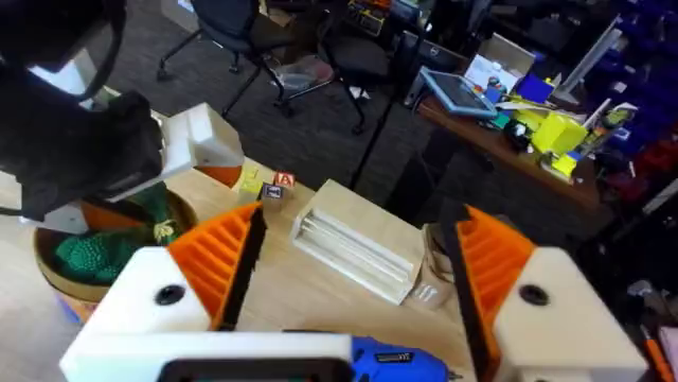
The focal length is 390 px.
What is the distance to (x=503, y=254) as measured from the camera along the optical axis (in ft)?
0.446

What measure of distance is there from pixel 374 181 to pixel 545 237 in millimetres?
928

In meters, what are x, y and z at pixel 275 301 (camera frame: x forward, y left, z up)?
(0.465, 0.081, -0.139)

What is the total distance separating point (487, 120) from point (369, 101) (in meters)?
1.431

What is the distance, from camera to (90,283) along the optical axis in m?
0.334

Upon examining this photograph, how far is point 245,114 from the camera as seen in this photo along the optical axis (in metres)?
1.995

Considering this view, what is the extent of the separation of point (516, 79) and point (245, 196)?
942 mm

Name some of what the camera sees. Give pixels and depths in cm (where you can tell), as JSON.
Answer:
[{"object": "screwdriver", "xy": [388, 360]}, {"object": "pale slatted wooden block", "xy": [355, 244], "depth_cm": 55.6}]

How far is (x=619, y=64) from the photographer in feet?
7.689

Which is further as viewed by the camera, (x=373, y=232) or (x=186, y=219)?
(x=373, y=232)

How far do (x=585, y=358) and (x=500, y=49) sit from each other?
122.8cm

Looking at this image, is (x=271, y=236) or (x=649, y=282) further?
(x=649, y=282)

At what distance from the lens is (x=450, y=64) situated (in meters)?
1.407

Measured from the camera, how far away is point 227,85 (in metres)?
2.129

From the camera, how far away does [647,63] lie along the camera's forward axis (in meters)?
2.298

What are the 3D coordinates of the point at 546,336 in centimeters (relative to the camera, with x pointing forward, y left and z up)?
(10.0, -5.2, -3.9)

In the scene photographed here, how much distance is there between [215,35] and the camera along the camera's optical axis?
1.708 meters

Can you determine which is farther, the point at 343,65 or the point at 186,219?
the point at 343,65
